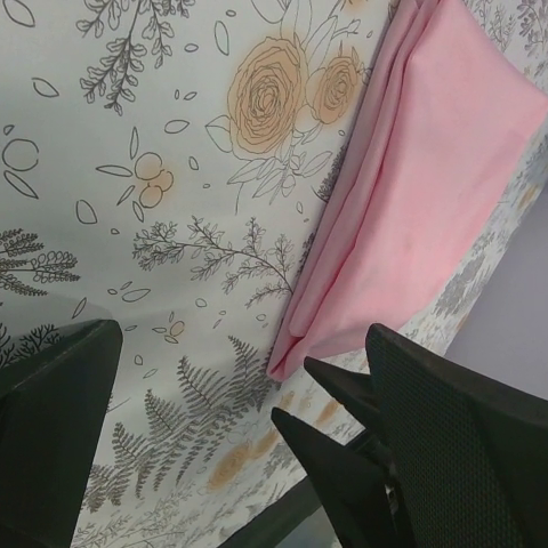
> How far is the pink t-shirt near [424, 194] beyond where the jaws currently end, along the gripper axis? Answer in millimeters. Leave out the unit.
112
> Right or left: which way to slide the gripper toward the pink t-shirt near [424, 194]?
right
